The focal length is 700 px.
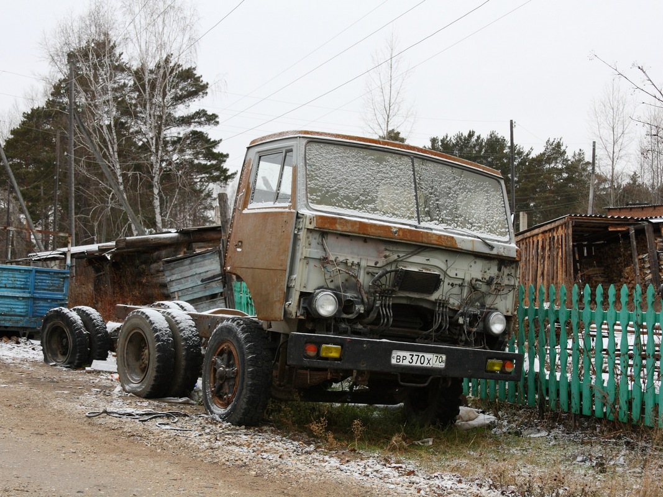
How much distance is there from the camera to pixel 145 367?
7.92 metres

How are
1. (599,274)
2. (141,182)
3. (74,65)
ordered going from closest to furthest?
(599,274), (74,65), (141,182)

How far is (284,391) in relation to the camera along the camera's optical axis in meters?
6.15

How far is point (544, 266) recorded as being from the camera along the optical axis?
2006 centimetres

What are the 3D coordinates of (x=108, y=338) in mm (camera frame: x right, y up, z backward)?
(-3246, -1307, -10196)

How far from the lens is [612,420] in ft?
21.6

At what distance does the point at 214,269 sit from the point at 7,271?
17.9 feet

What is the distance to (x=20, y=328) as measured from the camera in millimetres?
14207

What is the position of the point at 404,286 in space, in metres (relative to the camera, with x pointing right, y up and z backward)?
(0.60, -0.32, -5.81)

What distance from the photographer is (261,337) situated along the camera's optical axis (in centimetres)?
606

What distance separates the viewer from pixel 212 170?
35.6 meters

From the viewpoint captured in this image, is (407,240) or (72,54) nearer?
(407,240)

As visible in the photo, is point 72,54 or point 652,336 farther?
point 72,54

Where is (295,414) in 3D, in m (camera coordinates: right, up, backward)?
(-0.35, -1.60, -6.78)

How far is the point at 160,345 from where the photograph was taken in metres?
7.46

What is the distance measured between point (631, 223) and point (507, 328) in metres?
14.5

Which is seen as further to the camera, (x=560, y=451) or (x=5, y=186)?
(x=5, y=186)

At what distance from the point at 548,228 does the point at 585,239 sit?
3268 millimetres

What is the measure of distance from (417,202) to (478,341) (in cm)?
138

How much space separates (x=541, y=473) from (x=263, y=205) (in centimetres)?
326

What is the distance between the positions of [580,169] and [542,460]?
44.1 metres

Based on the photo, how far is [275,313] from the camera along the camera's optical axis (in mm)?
5761

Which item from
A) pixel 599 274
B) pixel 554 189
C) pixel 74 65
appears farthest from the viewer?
pixel 554 189
